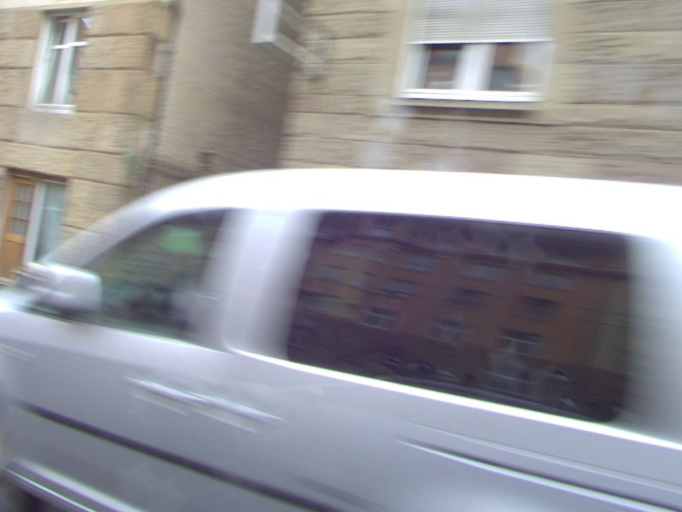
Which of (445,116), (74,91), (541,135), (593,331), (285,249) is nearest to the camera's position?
(593,331)

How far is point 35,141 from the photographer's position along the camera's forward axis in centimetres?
1042

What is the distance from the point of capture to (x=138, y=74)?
923cm

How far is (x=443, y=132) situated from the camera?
6.70 metres

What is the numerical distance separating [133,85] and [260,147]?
3.17m

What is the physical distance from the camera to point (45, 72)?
35.6 feet

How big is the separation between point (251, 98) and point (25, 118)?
4.10 m

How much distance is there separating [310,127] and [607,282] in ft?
20.4

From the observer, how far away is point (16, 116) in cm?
1075

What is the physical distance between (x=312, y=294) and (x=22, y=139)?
10386 millimetres

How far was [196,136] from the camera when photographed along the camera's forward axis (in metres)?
10.4

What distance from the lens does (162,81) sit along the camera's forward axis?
9.56 meters

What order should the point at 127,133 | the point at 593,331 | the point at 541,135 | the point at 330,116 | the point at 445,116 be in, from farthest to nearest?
the point at 127,133 → the point at 330,116 → the point at 445,116 → the point at 541,135 → the point at 593,331

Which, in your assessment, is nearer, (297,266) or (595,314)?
(595,314)

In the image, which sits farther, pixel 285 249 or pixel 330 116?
pixel 330 116

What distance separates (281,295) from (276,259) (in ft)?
0.52

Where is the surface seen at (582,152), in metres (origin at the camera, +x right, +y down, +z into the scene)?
(2.39, -0.99, 5.99)

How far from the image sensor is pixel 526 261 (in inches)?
76.8

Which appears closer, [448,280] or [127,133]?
[448,280]

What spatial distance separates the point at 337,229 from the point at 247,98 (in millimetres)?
9849

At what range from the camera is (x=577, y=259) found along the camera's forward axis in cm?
180

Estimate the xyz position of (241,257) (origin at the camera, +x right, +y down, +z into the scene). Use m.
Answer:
(-0.38, 0.00, 2.26)

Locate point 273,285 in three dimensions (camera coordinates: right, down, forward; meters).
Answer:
(-0.25, 0.10, 2.22)
